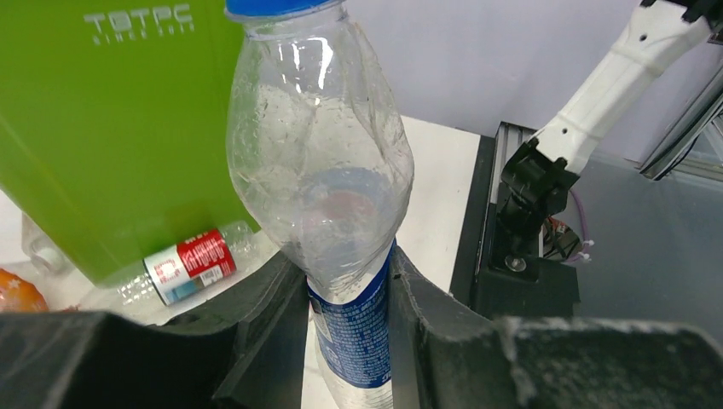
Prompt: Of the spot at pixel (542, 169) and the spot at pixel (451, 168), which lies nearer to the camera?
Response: the spot at pixel (542, 169)

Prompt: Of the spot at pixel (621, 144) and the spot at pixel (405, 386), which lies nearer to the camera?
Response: the spot at pixel (405, 386)

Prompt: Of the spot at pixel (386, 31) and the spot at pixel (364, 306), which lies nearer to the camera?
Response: the spot at pixel (364, 306)

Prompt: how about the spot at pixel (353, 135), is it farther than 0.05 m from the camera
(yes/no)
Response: yes

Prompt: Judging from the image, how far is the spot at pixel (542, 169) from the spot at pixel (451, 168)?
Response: 0.231 m

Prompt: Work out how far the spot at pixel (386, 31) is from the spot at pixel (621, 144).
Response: 0.527 m

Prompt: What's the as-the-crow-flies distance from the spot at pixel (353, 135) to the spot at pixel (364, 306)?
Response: 0.057 m

